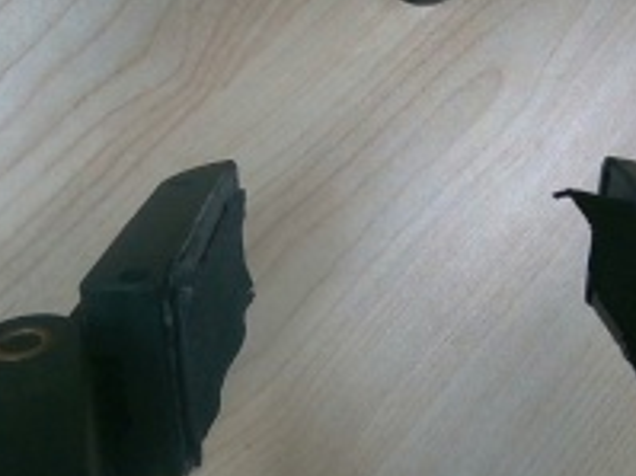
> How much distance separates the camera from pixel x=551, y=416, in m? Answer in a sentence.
The z-distance from the camera to pixel x=551, y=416 is 0.177 m.
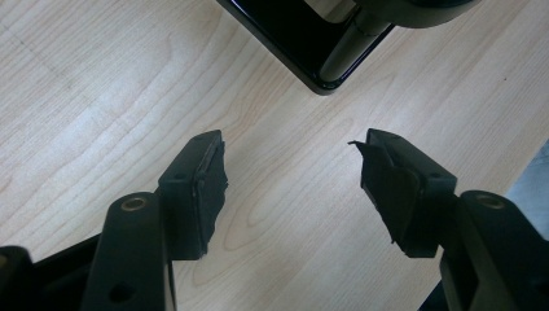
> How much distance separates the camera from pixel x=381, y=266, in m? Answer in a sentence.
The z-distance from the camera to pixel x=381, y=266 is 0.195 m.
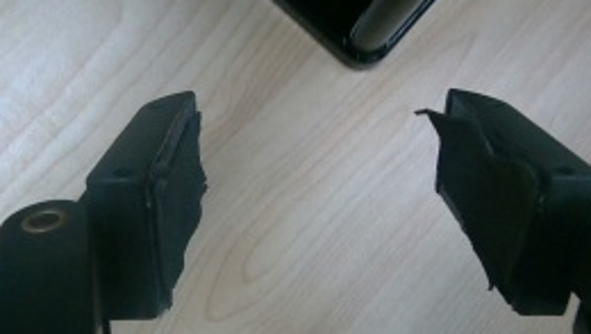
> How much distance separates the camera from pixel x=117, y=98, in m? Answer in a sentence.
The z-distance from the camera to pixel x=117, y=98 is 0.210 m.
